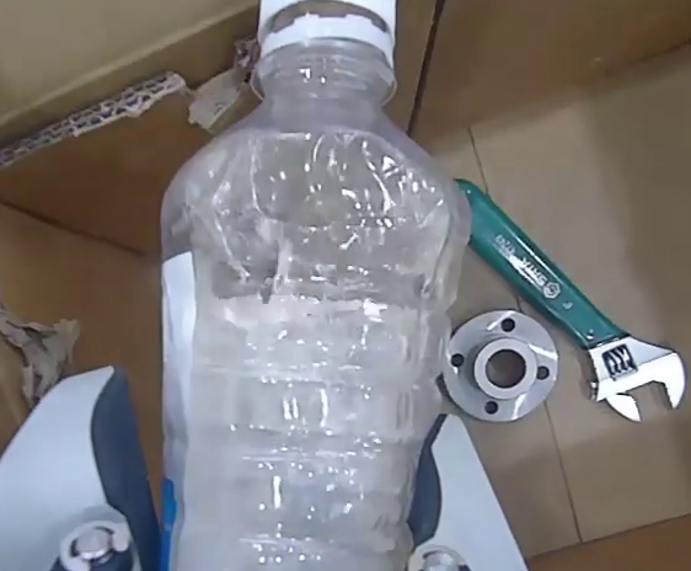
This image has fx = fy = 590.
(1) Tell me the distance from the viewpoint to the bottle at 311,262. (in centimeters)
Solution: Approximately 11.4 centimeters.
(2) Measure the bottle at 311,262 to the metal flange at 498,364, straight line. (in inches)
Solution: Approximately 8.5 inches.
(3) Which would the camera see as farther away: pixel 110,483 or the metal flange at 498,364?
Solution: The metal flange at 498,364.
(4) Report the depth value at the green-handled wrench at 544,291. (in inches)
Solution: Approximately 11.8 inches.
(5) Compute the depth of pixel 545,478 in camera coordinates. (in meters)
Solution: Approximately 0.308 meters.
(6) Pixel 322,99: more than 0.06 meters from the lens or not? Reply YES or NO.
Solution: YES.
